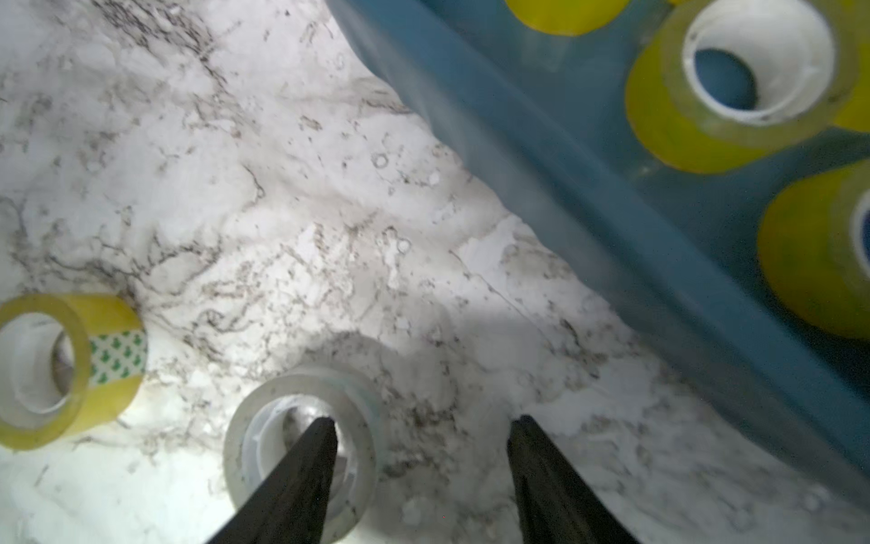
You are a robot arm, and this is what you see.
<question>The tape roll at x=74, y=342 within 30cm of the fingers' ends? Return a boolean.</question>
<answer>True</answer>
